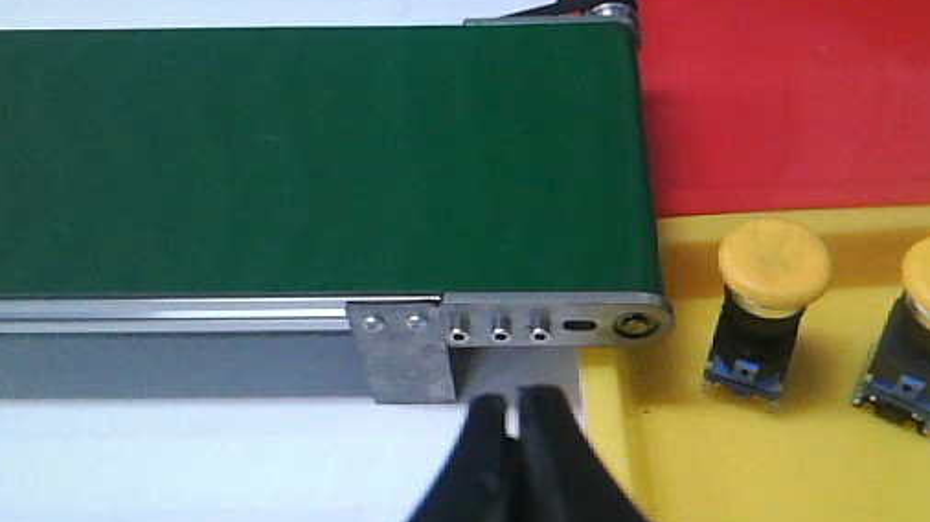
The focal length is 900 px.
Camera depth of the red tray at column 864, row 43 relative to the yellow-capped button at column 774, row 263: farther.
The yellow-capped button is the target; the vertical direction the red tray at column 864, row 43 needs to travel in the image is down.
